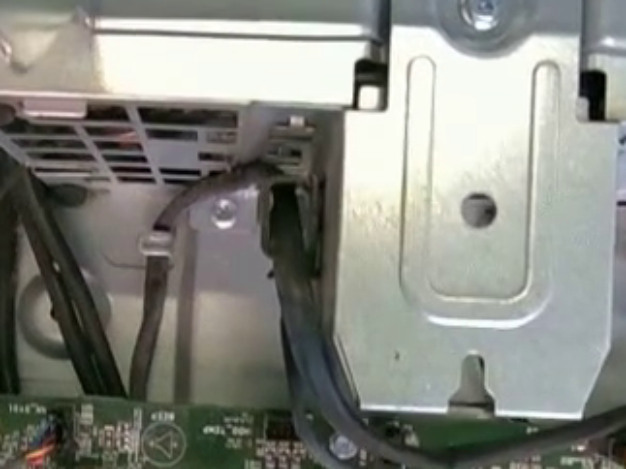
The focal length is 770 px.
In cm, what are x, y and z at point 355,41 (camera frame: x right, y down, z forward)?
(0.7, -3.4, 14.4)

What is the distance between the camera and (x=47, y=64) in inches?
5.38

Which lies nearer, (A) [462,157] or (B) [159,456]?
(A) [462,157]

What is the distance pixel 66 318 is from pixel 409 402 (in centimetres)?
12.0

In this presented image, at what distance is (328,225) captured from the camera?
0.480ft

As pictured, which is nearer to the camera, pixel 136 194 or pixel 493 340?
pixel 493 340

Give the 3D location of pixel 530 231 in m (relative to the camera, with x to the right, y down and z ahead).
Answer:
(0.037, 0.000, 0.142)

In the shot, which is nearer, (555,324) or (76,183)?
(555,324)

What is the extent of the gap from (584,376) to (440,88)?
0.185ft

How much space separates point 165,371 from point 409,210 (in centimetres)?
11.4

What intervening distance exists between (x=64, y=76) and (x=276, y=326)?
113 mm

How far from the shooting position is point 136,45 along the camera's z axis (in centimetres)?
13.9

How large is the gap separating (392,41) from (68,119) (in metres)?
0.06

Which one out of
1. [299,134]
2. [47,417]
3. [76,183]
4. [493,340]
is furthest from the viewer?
[76,183]

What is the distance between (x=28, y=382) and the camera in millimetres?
221

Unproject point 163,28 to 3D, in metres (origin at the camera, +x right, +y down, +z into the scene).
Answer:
(-0.027, -0.037, 0.139)

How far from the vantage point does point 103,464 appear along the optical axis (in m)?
0.20

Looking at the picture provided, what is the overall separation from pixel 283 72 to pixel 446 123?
0.098 feet

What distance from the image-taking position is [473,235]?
0.14 m

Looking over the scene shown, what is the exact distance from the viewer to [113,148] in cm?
17.9

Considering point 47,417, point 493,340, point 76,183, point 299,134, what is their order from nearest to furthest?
point 493,340 < point 299,134 < point 47,417 < point 76,183

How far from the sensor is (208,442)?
209 mm

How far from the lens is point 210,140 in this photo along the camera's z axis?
0.557 feet
